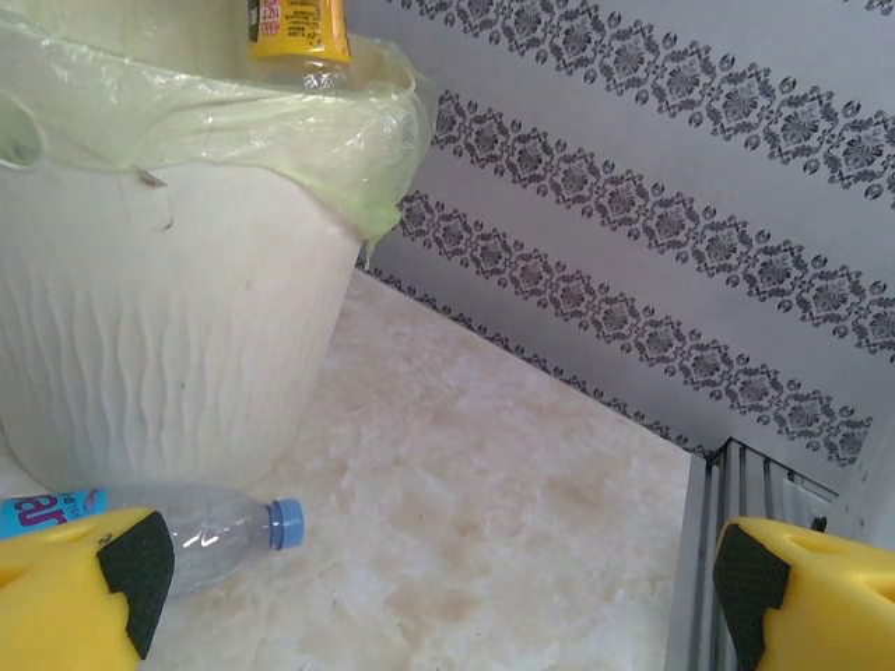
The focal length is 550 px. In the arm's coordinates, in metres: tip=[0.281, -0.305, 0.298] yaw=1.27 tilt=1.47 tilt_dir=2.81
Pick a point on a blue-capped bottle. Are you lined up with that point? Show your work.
Blue-capped bottle: at (211, 522)
Going straight down, the gripper lands: below the picture
Error right in the picture ≈ -0.078 m
Error up in the picture ≈ 0.174 m
Picture right, in the arm's axes = (cos(yaw), sin(yaw)) = (cos(1.27), sin(1.27)) = (0.296, 0.955)
Picture up, in the arm's axes = (-sin(yaw), cos(yaw)) = (-0.955, 0.296)
Move = error right × picture right + error up × picture up = -0.078 × (0.296, 0.955) + 0.174 × (-0.955, 0.296) = (-0.189, -0.023) m
Goal = tip + move = (0.281, -0.305) + (-0.189, -0.023) = (0.092, -0.328) m
Length of the move = √((-0.189)² + (-0.023)²) = 0.190 m
Lined up (within 0.02 m)? 0.190 ≥ 0.02, so no
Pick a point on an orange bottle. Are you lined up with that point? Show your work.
Orange bottle: at (297, 34)
Going straight down, the gripper lands: below the picture
Error right in the picture ≈ -0.097 m
Error up in the picture ≈ 0.301 m
Picture right, in the arm's axes = (cos(yaw), sin(yaw)) = (cos(1.27), sin(1.27)) = (0.296, 0.955)
Picture up, in the arm's axes = (-sin(yaw), cos(yaw)) = (-0.955, 0.296)
Move = error right × picture right + error up × picture up = -0.097 × (0.296, 0.955) + 0.301 × (-0.955, 0.296) = (-0.316, -0.004) m
Goal = tip + move = (0.281, -0.305) + (-0.316, -0.004) = (-0.035, -0.309) m
Length of the move = √((-0.316)² + (-0.004)²) = 0.316 m
Lined up (within 0.02 m)? 0.316 ≥ 0.02, so no
